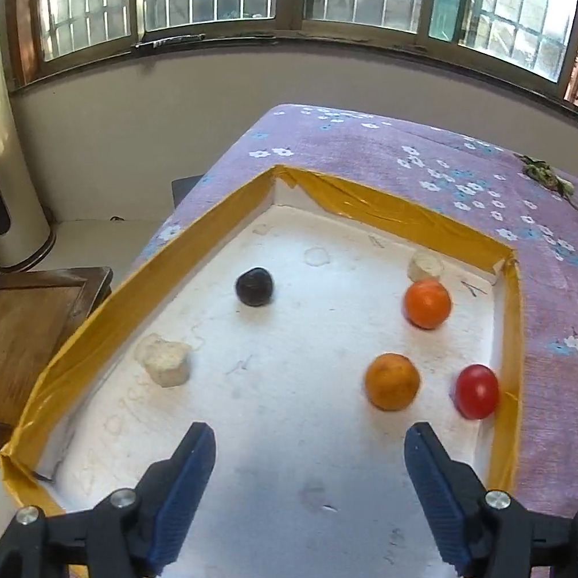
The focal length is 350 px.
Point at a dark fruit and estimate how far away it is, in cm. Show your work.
Position in the image: (254, 286)
Edge pixels: (238, 296), (272, 279)
Apparent size = sqrt((272 - 238)**2 + (296 - 279)**2) = 38 px
Physical size ~ 2.5 cm
Depth = focal length * physical size / apparent size = 350 * 2.5 / 38 = 23.0 cm
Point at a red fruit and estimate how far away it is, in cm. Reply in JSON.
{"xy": [477, 385], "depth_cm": 18.8}
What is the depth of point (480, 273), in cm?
28.5
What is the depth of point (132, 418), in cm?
17.8
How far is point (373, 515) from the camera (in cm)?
16.1
